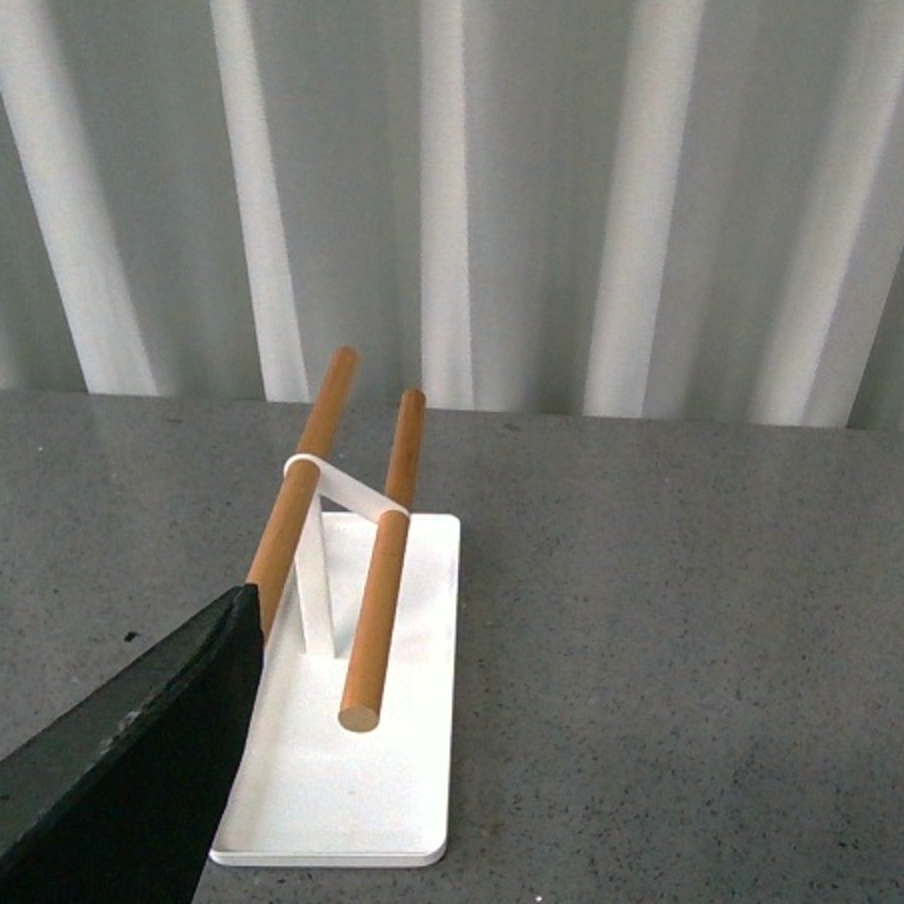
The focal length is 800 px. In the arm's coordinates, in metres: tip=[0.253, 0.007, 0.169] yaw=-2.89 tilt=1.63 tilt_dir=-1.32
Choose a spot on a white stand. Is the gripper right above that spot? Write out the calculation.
White stand: pixel (329, 795)
Where the gripper would land: below the image
Offset right in the image ≈ -0.086 m
Offset up in the image ≈ 0.184 m
Image right, in the arm's axes = (cos(yaw), sin(yaw)) = (cos(-2.89), sin(-2.89)) = (-0.969, -0.249)
Image up, in the arm's axes = (-sin(yaw), cos(yaw)) = (0.249, -0.969)
Move = offset right * image right + offset up * image up = -0.086 * (-0.969, -0.249) + 0.184 * (0.249, -0.969) = (0.129, -0.157) m
Goal = tip + move = (0.253, 0.007) + (0.129, -0.157) = (0.382, -0.150) m
Distance to move = sqrt(0.129^2 + (-0.157)^2) = 0.203 m
Lined up (within 0.02 m)? 0.203 >= 0.02, so no
